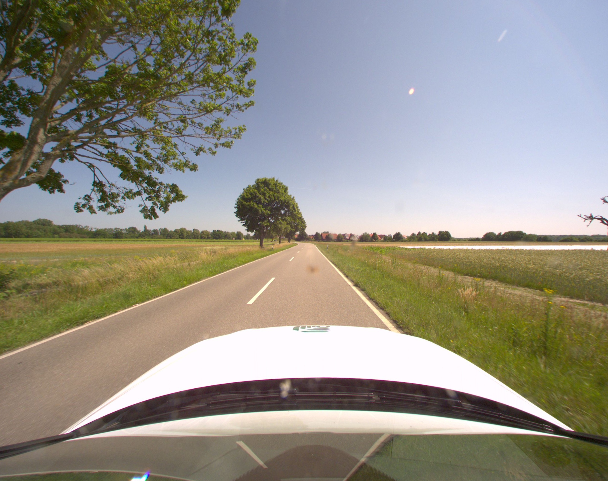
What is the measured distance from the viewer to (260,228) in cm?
3456

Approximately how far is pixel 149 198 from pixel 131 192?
7.80ft

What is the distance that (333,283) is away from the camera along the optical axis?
816 centimetres

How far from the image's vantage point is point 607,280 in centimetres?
700

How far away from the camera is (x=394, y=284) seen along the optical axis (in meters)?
6.88

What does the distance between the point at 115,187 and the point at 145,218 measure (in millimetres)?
1838

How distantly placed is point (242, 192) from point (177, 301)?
32953 mm

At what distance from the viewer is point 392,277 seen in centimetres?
900

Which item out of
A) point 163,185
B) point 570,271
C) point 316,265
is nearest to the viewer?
point 570,271

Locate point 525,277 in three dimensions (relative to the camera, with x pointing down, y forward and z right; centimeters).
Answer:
(147, 888, 849)

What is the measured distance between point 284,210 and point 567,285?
32821 millimetres

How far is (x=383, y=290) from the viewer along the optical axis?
6.27 m

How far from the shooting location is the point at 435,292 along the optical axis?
6050 millimetres

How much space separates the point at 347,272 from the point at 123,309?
293 inches

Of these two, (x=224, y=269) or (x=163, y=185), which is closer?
(x=163, y=185)

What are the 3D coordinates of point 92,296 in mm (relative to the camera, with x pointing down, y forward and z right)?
(1630, 6578, -6234)

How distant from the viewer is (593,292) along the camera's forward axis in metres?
6.75

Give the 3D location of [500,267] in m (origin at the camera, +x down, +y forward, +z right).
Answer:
(1.22, 10.07, 8.51)

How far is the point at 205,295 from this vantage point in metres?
6.53

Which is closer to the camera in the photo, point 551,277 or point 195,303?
point 195,303

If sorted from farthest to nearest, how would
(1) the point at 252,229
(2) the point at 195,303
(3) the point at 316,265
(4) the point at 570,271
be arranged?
1. (1) the point at 252,229
2. (3) the point at 316,265
3. (4) the point at 570,271
4. (2) the point at 195,303

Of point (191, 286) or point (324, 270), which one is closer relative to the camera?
point (191, 286)

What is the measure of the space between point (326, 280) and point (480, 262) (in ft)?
27.5
